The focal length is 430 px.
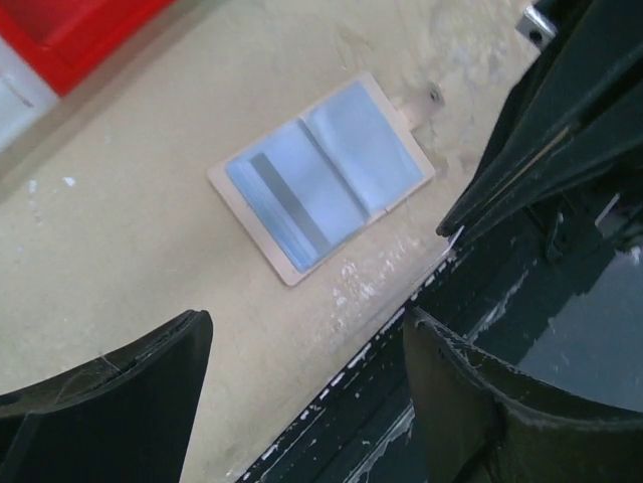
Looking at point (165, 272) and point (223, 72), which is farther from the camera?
point (223, 72)

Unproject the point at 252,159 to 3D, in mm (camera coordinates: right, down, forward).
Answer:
(-51, -60, 320)

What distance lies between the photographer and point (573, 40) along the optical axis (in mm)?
123

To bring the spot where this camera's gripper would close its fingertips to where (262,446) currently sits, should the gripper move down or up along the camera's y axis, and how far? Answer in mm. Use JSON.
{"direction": "down", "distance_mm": 122}

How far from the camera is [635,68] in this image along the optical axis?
11.8cm

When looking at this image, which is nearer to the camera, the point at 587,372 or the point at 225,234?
the point at 225,234

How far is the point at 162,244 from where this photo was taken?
304 mm

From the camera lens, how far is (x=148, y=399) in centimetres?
9.4

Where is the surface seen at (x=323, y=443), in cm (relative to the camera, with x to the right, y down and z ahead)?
(0.1, 15.0, 31.9)

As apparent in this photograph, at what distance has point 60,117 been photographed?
0.960 feet

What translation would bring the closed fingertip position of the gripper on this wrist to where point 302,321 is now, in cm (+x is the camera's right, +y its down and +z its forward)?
(-0.9, 3.4, 17.9)

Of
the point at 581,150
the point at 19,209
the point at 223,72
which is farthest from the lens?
the point at 223,72

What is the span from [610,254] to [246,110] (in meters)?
0.364

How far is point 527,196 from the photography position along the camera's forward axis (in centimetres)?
14.3

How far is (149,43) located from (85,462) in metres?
0.314

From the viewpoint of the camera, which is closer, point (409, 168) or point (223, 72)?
point (223, 72)

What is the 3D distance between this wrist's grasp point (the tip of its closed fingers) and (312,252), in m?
0.180

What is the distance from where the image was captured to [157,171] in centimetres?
30.7

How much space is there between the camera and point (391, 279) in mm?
352

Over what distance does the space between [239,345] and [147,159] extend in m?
0.148

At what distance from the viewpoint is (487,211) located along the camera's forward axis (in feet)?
0.496

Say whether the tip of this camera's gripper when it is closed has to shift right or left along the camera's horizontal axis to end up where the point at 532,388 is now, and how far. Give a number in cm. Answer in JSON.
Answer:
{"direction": "right", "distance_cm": 4.5}

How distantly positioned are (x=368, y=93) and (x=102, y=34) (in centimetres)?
19.5

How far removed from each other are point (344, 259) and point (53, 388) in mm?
273

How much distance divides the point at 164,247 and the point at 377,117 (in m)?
0.196

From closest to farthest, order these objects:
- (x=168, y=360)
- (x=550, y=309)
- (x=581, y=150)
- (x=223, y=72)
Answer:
(x=168, y=360) → (x=581, y=150) → (x=223, y=72) → (x=550, y=309)

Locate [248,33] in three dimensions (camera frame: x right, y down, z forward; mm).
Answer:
(-56, -161, 336)
